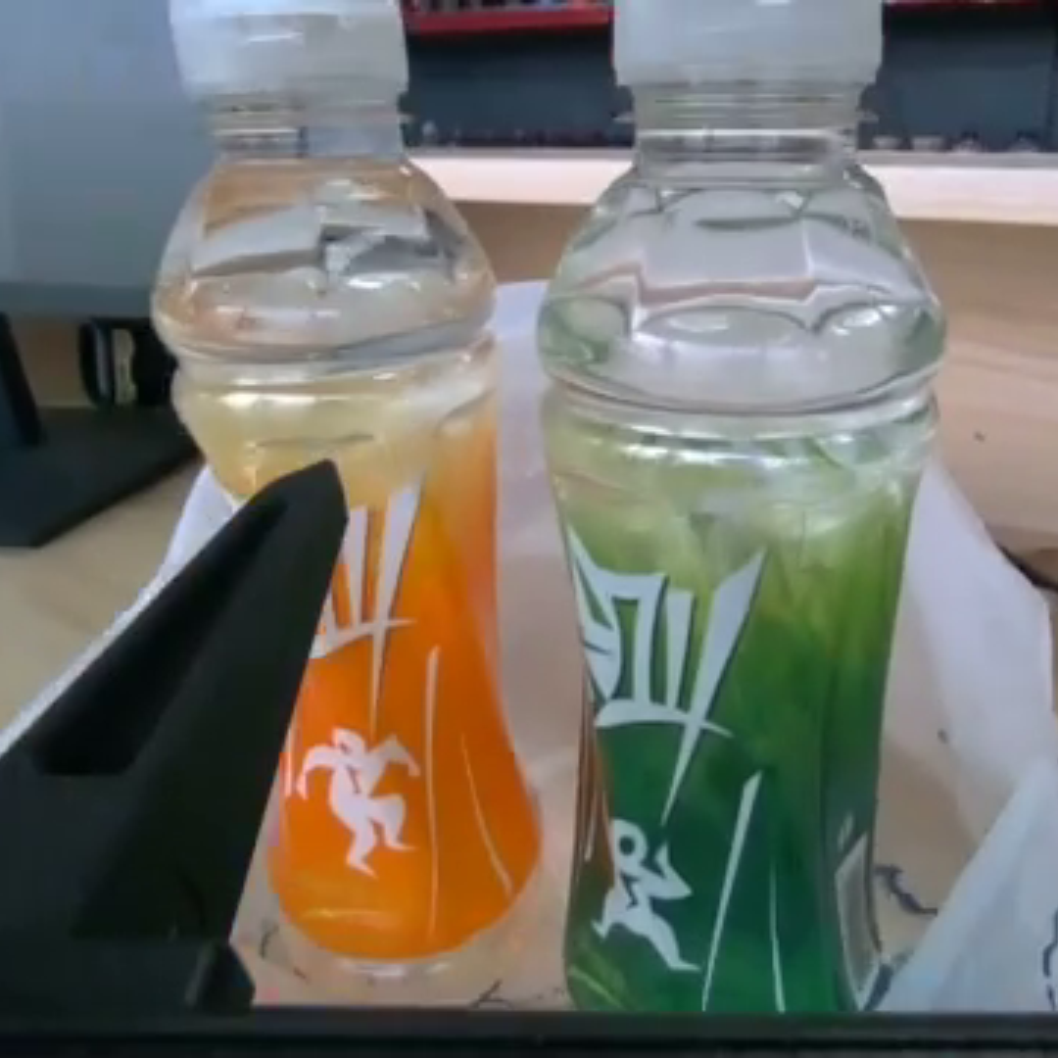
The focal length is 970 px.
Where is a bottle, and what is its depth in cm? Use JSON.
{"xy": [745, 312], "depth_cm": 14.3}
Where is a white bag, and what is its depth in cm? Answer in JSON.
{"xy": [1003, 930], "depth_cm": 21.2}
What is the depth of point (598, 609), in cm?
16.5
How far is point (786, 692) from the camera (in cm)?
16.3
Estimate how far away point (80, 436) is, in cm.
60.2
